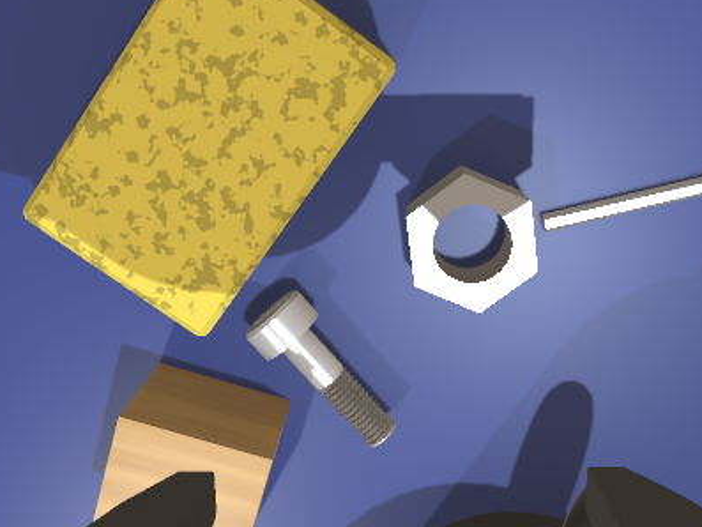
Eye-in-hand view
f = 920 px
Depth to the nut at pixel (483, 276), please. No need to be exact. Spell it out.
two hundred forty-three millimetres
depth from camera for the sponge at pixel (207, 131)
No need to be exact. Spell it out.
two hundred twenty-five millimetres
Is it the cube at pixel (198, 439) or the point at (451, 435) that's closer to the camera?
the cube at pixel (198, 439)
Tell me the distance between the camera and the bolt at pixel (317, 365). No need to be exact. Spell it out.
two hundred fifty millimetres
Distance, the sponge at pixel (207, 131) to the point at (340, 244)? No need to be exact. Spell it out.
fifty-two millimetres
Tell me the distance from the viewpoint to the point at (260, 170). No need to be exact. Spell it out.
two hundred twenty-seven millimetres
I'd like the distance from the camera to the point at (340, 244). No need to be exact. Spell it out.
two hundred fifty-six millimetres
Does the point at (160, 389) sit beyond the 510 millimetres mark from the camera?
no
